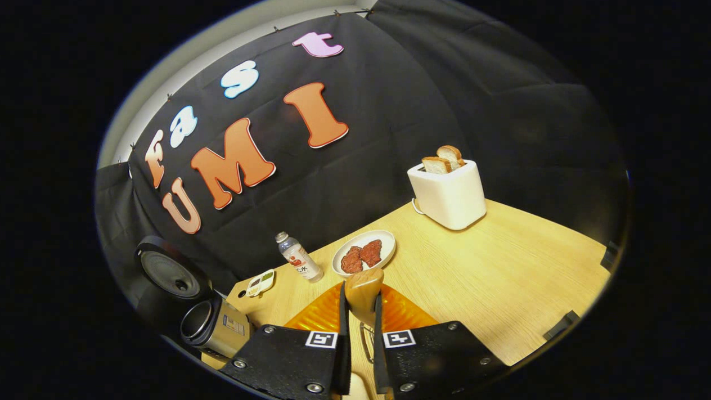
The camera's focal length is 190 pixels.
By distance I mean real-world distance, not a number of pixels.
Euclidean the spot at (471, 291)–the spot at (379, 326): 0.244 meters
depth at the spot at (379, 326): 0.073 meters
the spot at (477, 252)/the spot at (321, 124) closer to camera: the spot at (477, 252)
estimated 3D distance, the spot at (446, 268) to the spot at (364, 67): 0.837 meters
